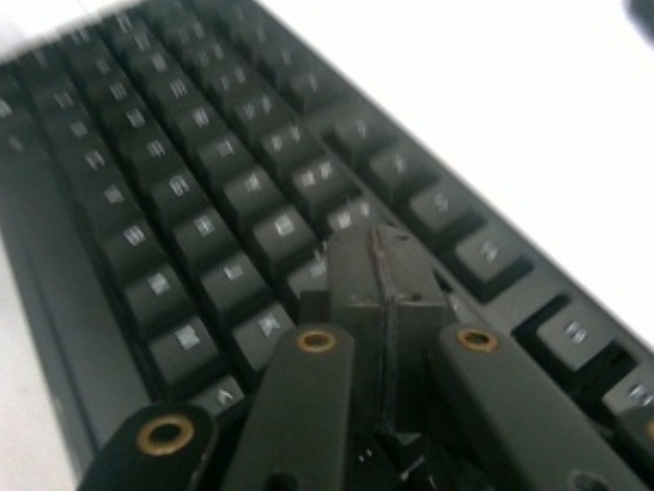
How far is the keys near <207, 231> away from pixel <29, 183>? Use cm. Round it. Number only.
7
How far is pixel <600, 237> away from pixel <22, 64>? Use cm. Round it. Number only.
23
How far is pixel <51, 370> away from pixel <261, 127>? Use cm. Round it. Number only.
9
How far is pixel <576, 114> away from pixel <413, 142>? Use cm. Round it. Number only.
8
quick check: pixel <261, 127> or the keys near <207, 231> closer to cam?
keys near <207, 231>
